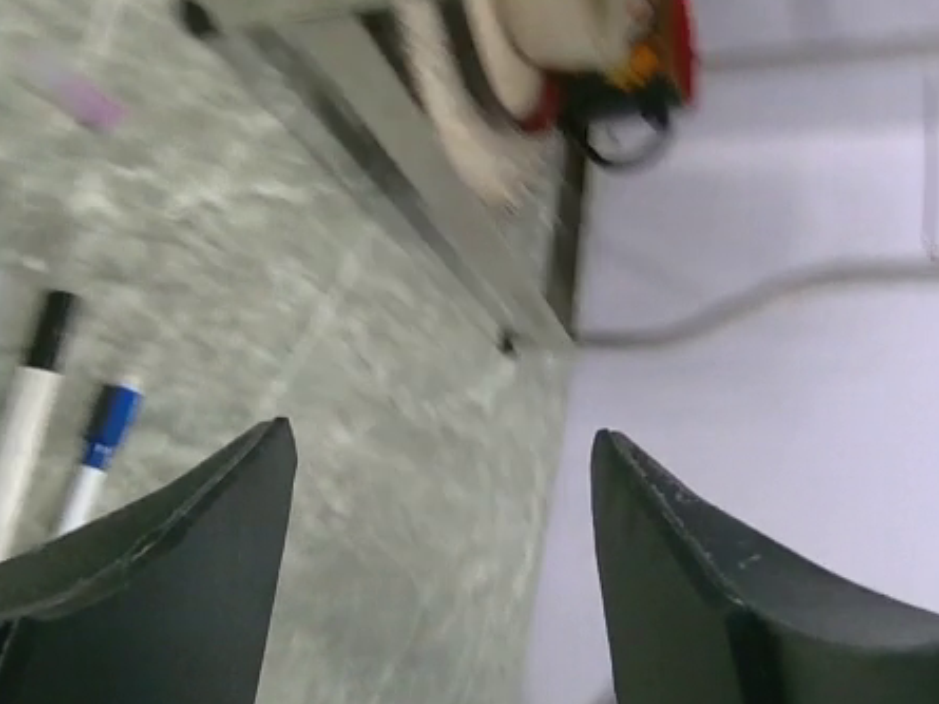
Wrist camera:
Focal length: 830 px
Which way — left or right — should the gripper slide to avoid the blue-ended white pen at column 121, row 399?
Right
is the robot's hand on the left or right of the black-ended white pen at column 36, row 384 in this shot?
Right
